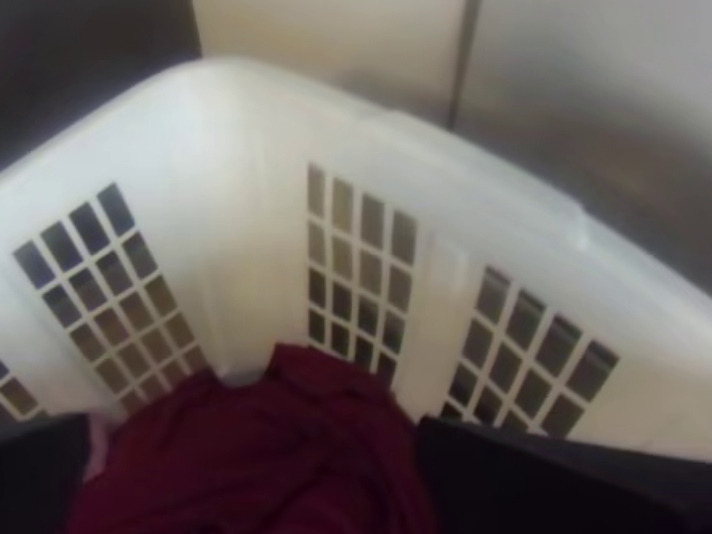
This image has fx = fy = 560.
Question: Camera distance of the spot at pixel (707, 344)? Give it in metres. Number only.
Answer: 0.202

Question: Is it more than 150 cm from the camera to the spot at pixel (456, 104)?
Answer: No

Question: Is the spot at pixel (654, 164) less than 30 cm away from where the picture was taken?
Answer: No

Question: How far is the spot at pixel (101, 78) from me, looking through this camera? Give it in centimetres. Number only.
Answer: 86.0

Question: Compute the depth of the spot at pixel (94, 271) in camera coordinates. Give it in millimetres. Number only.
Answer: 349

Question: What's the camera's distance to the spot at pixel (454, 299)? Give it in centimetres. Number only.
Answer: 30.3

